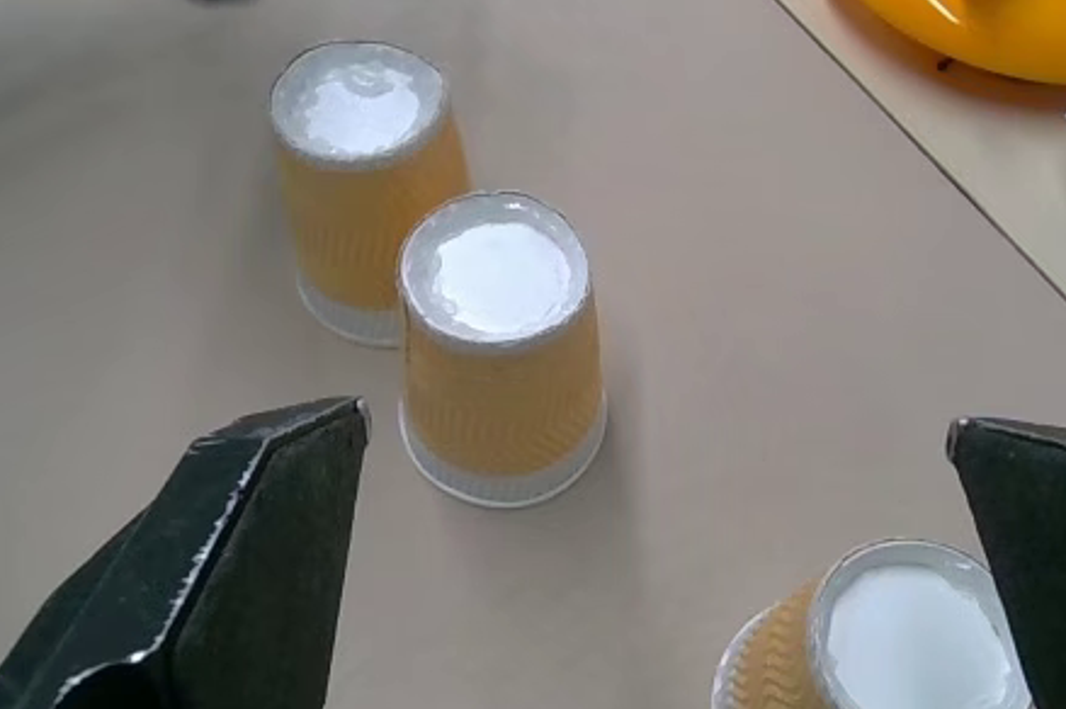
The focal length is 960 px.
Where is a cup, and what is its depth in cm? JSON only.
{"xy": [367, 134], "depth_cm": 28.4}
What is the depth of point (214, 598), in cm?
6.3
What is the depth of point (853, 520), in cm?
32.5
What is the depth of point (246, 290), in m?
0.351
